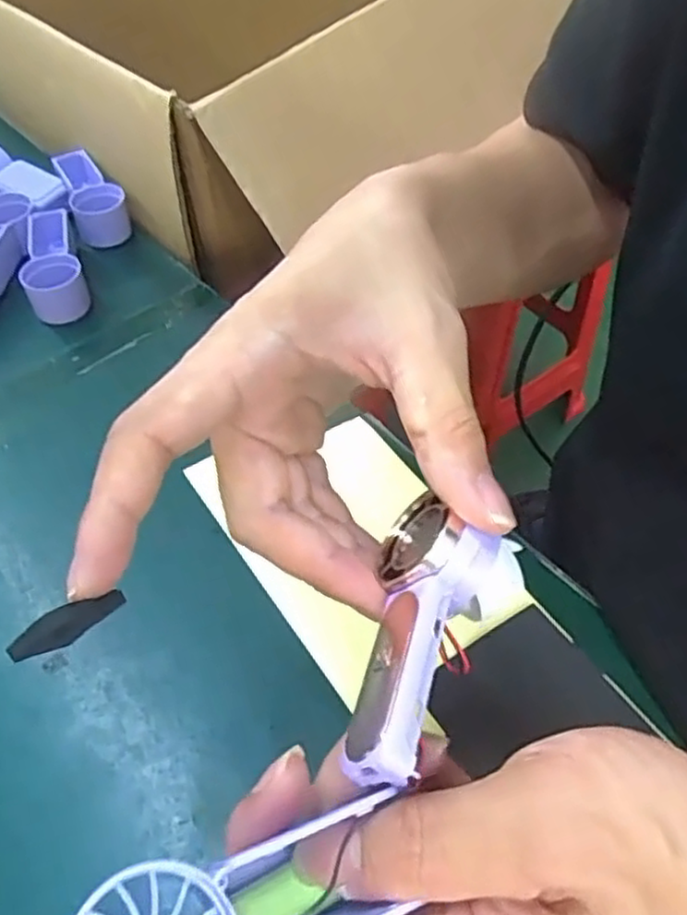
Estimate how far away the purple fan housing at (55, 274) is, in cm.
50.1
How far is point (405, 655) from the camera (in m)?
0.190
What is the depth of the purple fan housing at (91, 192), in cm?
54.6
